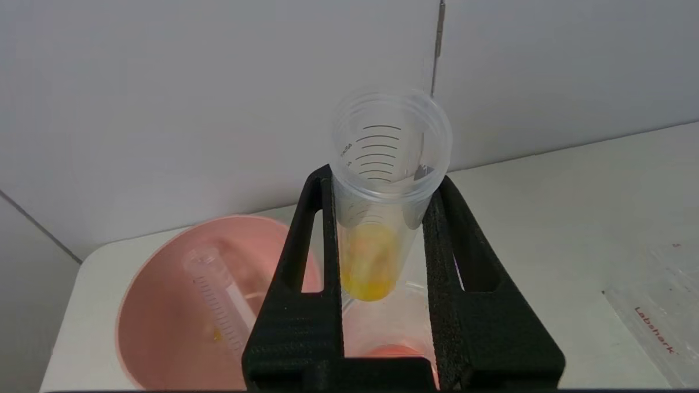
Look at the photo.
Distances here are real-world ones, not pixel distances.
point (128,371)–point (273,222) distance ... 14.2 cm.
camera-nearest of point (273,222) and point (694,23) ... Point (273,222).
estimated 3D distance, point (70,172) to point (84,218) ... 6.3 cm.
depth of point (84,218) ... 37.2 cm.
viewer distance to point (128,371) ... 24.2 cm.
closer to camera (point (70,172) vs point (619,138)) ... Point (70,172).
